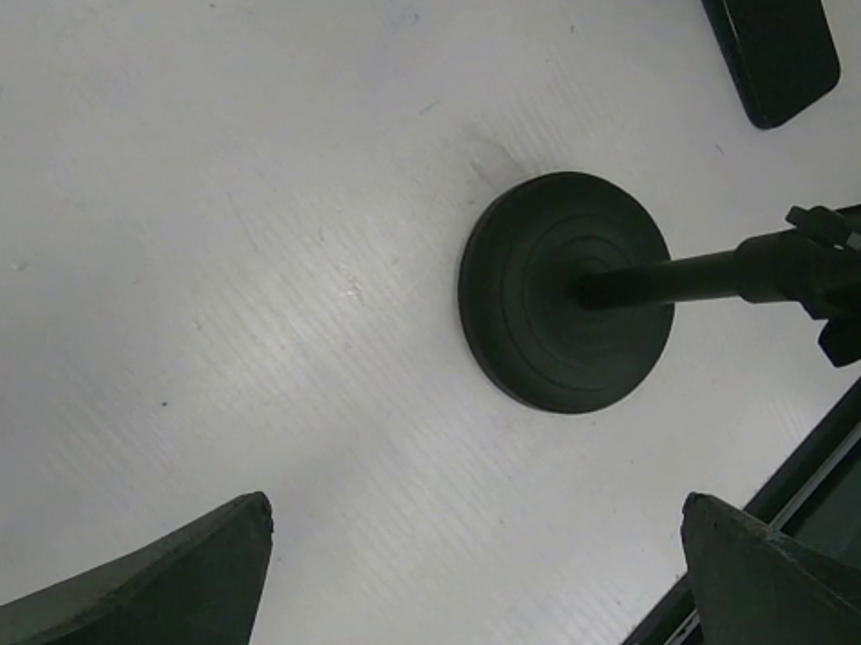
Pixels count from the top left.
the black phone distance along gripper axis (cm) ... 32
required lateral move for the black phone ... right
